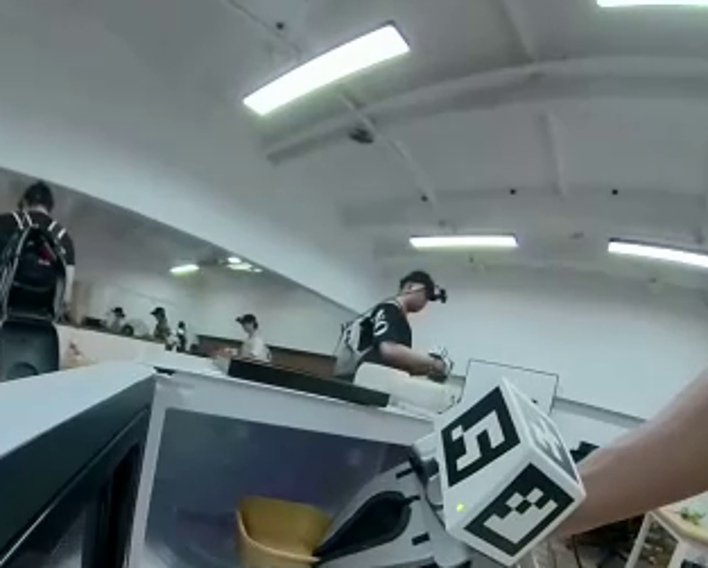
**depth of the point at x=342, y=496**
It's 0.423 m away.

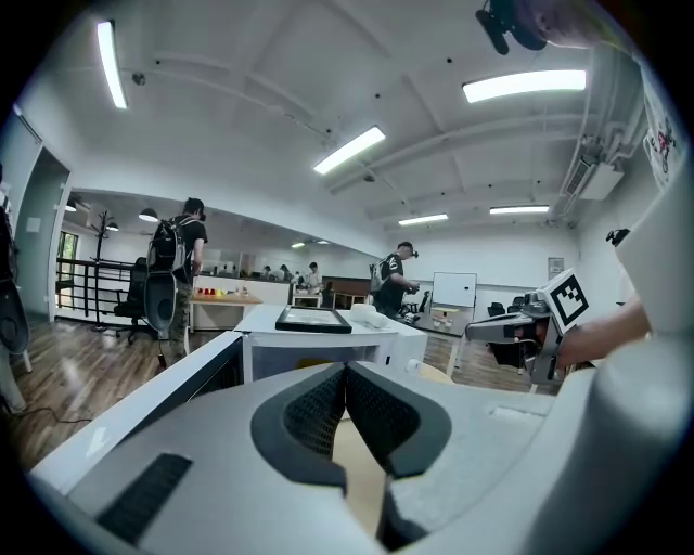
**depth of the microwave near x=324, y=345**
It's 0.324 m away.

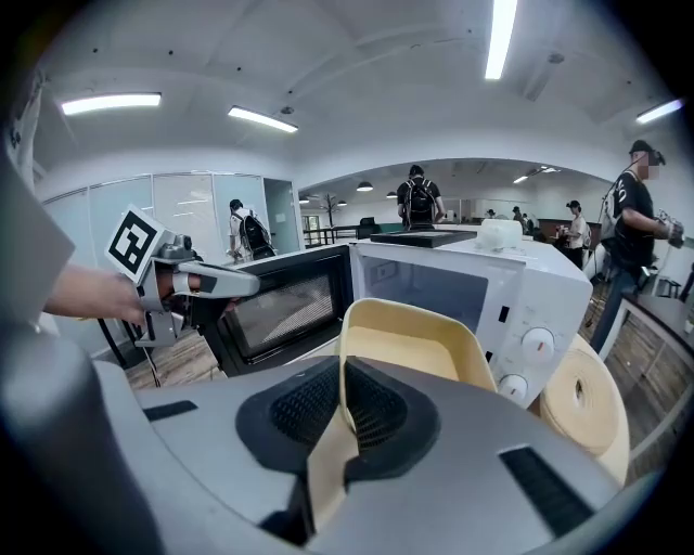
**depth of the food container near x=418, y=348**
It's 0.158 m away.

